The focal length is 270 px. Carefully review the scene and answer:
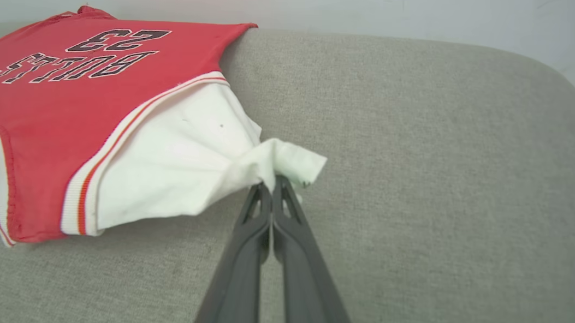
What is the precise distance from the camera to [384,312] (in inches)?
6.01

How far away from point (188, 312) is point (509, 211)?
0.227 metres

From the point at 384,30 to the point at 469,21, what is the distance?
13.3cm

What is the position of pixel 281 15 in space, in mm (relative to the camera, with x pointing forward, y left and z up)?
(480, 11, 262)

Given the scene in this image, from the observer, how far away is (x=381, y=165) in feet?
0.683

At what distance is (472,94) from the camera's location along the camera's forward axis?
264 millimetres

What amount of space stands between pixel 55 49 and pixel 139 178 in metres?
0.279

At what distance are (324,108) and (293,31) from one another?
14.6 cm

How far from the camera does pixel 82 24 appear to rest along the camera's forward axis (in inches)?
13.59

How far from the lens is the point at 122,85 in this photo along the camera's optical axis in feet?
0.727

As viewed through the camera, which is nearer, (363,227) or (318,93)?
(363,227)

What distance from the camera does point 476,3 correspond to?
0.430 m

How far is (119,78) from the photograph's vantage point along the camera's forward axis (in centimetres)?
23.0

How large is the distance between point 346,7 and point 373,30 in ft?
0.207

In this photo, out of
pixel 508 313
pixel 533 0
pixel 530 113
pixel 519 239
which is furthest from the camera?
pixel 533 0

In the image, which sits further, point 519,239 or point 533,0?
point 533,0

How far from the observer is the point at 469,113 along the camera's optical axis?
0.248 m

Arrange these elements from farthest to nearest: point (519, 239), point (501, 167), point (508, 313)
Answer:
point (501, 167)
point (519, 239)
point (508, 313)

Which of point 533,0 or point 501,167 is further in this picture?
point 533,0

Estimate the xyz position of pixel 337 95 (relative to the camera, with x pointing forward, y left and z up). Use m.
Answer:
(0.251, -0.045, 0.061)

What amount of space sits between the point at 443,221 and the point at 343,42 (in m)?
0.226

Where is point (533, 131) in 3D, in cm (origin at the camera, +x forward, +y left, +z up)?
(24.3, -21.7, 2.7)

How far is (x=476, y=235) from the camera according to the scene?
0.182 metres
